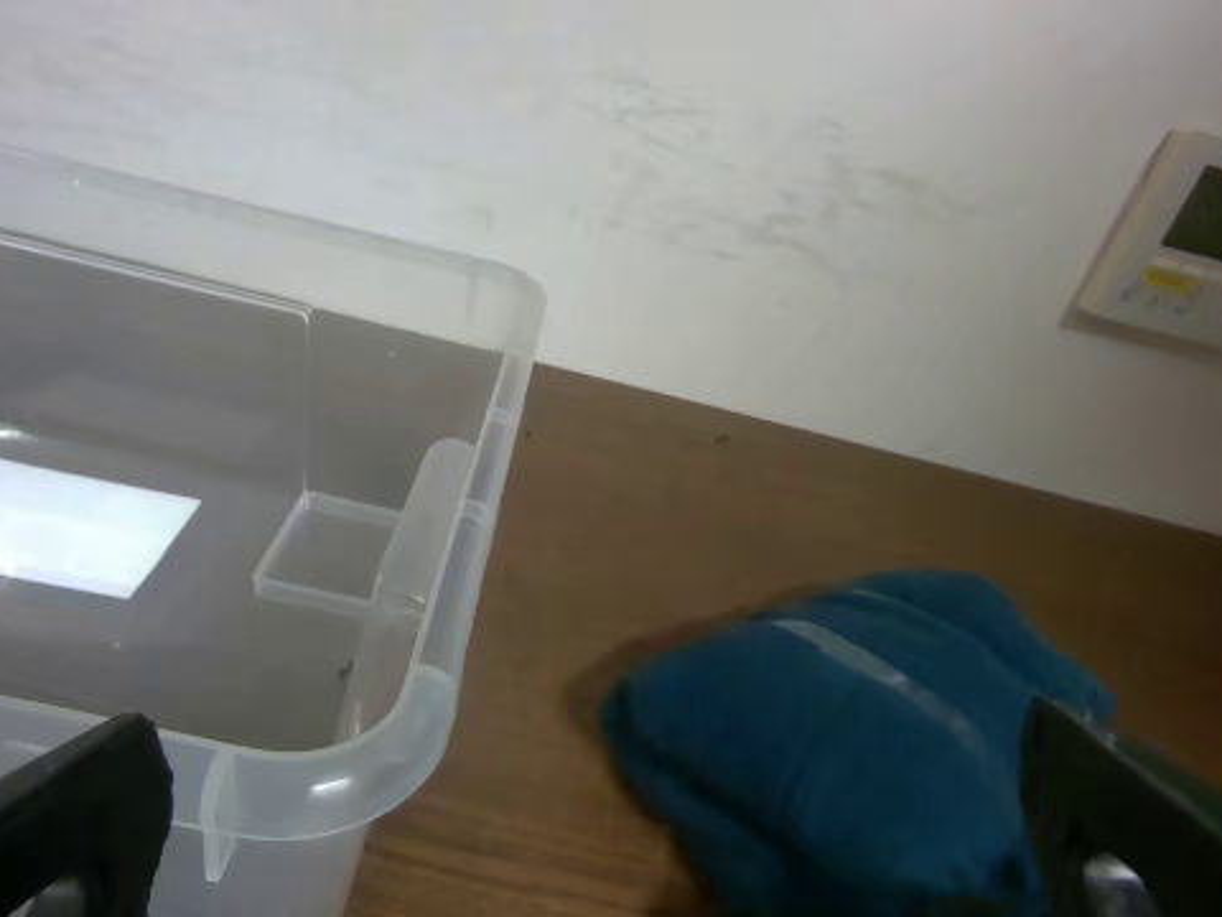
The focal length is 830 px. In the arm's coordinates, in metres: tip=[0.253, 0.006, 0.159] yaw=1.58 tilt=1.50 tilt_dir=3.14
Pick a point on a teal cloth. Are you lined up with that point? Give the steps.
Teal cloth: pixel (849, 734)
Where the gripper would land, going straight down: below the image
Gap right in the image ≈ 0.118 m
Gap up in the image ≈ 0.122 m
Image right, in the arm's axes = (cos(yaw), sin(yaw)) = (cos(1.58), sin(1.58)) = (-0.009, 1.000)
Image up, in the arm's axes = (-sin(yaw), cos(yaw)) = (-1.000, -0.009)
Move = gap right * image right + gap up * image up = 0.118 * (-0.009, 1.000) + 0.122 * (-1.000, -0.009) = (-0.123, 0.117) m
Goal = tip + move = (0.253, 0.006) + (-0.123, 0.117) = (0.130, 0.123) m
Length of the move = sqrt((-0.123)^2 + 0.117^2) = 0.170 m
Lined up (within 0.02 m)? 0.170 >= 0.02, so no
